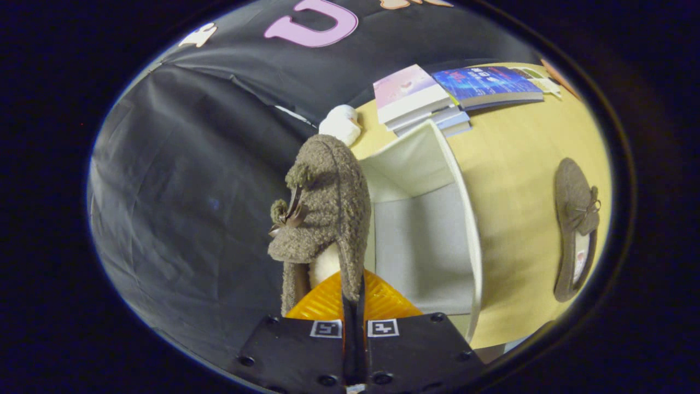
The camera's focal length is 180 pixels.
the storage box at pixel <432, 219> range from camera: 26.9 centimetres
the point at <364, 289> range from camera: 10.7 centimetres
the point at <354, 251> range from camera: 11.6 centimetres
